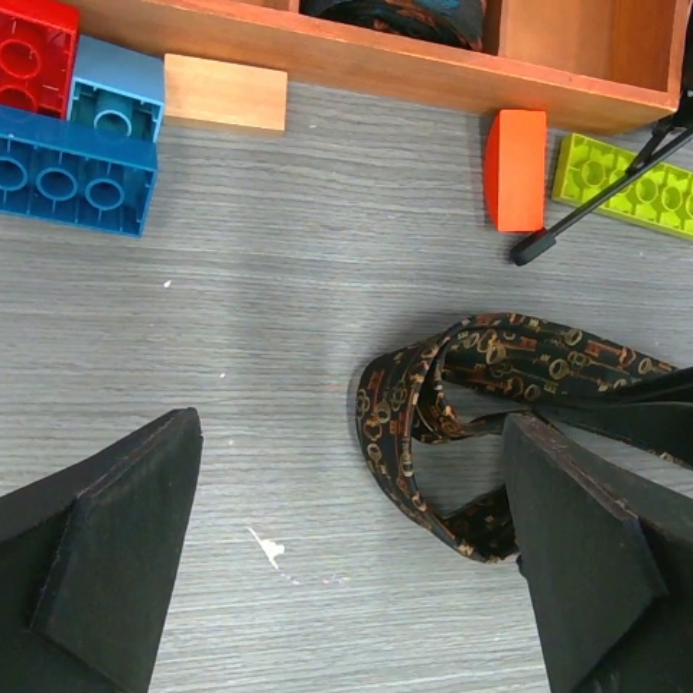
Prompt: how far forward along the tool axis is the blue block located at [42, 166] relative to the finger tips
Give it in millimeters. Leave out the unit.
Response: 104

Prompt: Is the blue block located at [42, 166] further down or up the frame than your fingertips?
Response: up

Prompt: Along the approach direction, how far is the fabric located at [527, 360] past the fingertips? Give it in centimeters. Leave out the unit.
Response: 10.5

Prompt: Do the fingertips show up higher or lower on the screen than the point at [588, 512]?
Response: higher

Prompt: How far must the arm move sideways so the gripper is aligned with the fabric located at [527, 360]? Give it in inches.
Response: right: 3.3

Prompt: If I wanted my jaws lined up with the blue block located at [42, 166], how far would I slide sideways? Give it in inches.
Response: left: 4.2

